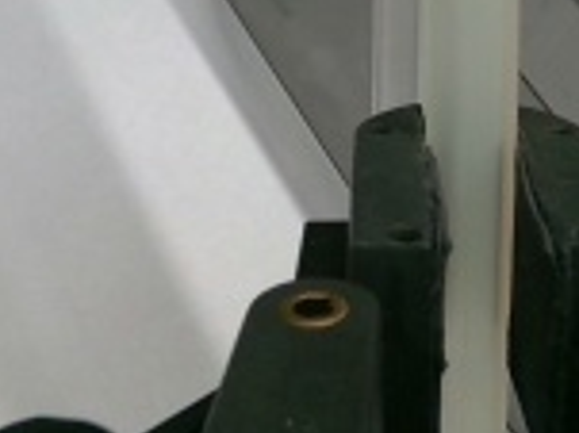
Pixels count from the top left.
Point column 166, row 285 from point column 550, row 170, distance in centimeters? Approx. 18.2 cm
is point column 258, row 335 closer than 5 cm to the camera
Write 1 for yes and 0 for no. 0
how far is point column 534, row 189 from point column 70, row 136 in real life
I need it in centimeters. Approx. 21.3 cm
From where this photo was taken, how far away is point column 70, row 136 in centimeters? Approx. 27.1 cm
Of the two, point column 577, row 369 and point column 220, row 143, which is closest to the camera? Point column 577, row 369
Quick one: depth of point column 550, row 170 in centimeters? Approx. 8.4 cm
